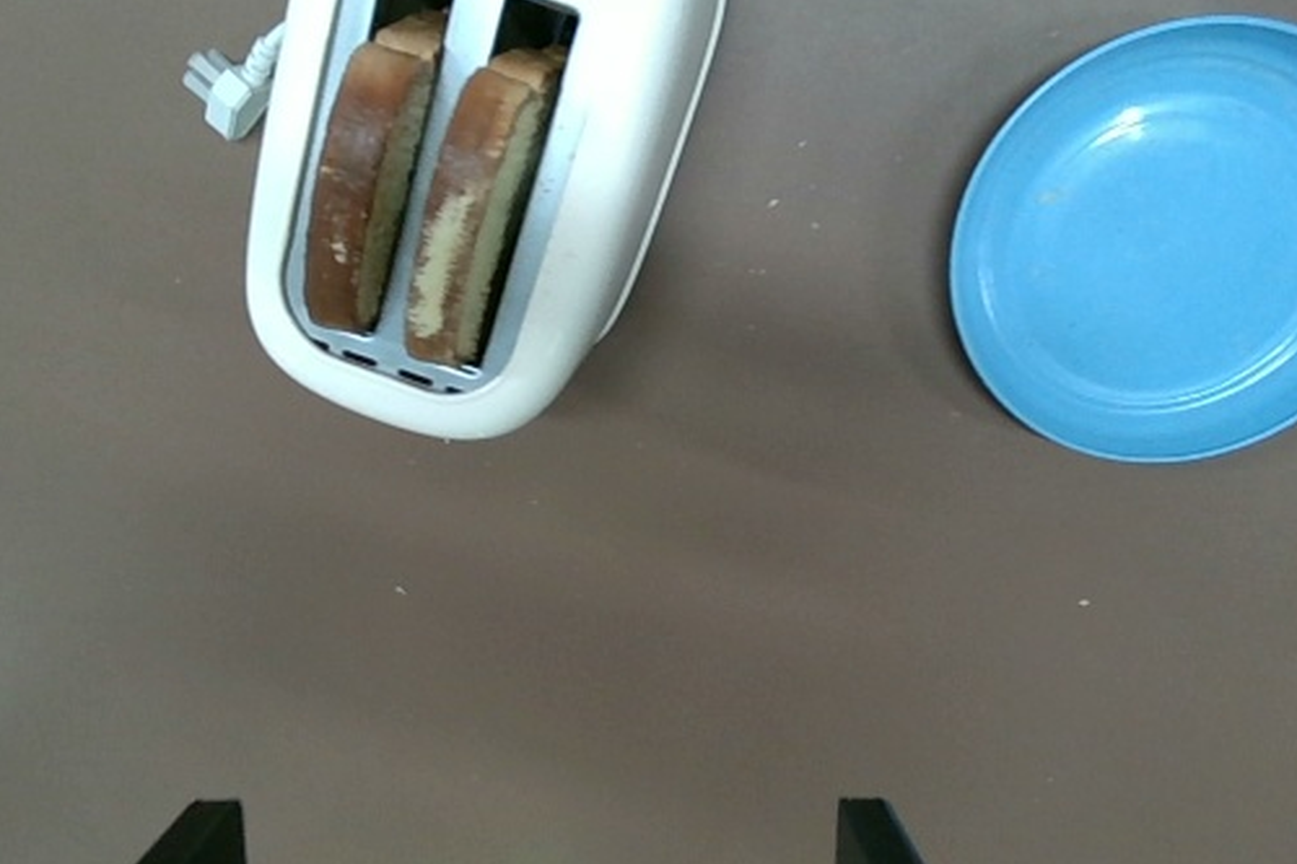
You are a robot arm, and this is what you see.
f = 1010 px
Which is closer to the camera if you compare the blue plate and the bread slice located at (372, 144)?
The bread slice.
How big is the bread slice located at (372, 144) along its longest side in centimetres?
10.5 centimetres.
